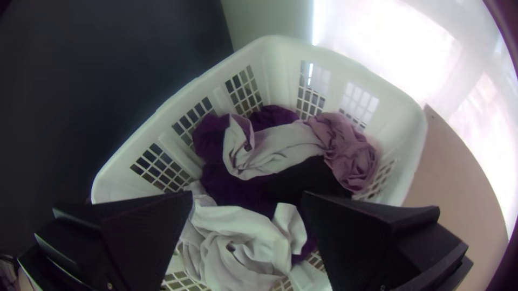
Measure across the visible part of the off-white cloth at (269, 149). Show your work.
Actual size ~ 20.5 cm
Endpoints: (223, 145), (322, 155)
Apparent size = sqrt((322 - 223)**2 + (155 - 145)**2) = 100 px
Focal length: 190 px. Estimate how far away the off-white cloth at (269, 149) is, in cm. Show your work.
Distance from the camera = focal length * actual size / apparent size = 190 * 20.5 / 100 = 39.0 cm
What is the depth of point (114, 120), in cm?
74.5
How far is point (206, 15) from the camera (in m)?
0.753
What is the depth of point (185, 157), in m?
0.418
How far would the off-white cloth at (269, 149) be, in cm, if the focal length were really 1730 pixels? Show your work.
Distance from the camera = focal length * actual size / apparent size = 1730 * 20.5 / 100 = 354.6 cm
